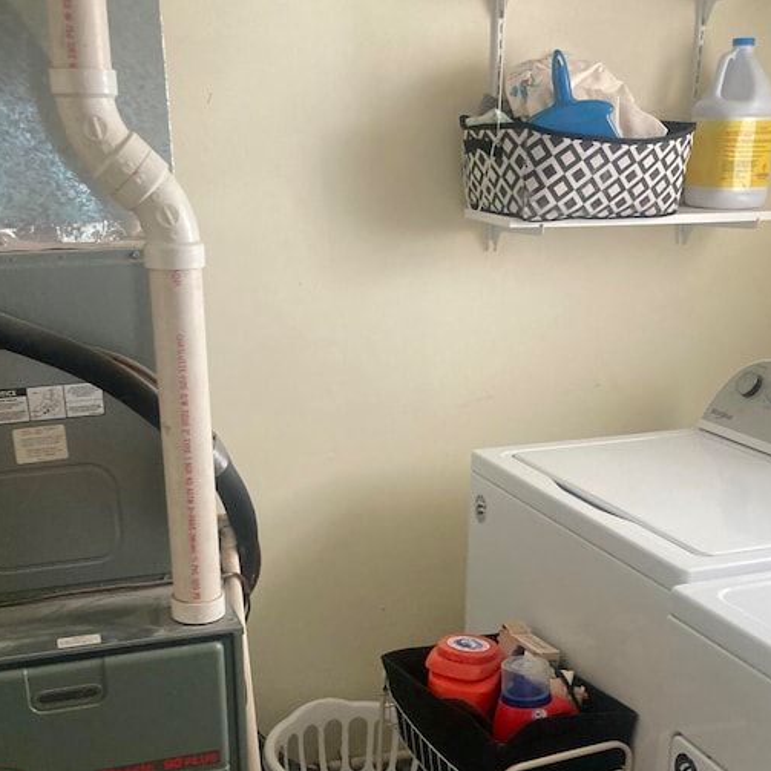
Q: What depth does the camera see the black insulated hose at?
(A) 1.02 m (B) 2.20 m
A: (B)
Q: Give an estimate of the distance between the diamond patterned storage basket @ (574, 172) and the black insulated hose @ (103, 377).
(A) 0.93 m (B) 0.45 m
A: (A)
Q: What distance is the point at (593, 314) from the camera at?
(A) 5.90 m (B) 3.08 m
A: (B)
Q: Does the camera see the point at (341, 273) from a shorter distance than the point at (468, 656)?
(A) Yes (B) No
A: (B)
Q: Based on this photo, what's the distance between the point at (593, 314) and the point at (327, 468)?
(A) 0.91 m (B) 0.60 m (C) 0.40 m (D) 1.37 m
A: (B)
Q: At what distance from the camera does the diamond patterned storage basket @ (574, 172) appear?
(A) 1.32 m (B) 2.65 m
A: (B)
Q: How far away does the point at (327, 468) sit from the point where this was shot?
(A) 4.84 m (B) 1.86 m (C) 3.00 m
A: (C)
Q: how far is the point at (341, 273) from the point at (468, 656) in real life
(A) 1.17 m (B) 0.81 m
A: (B)
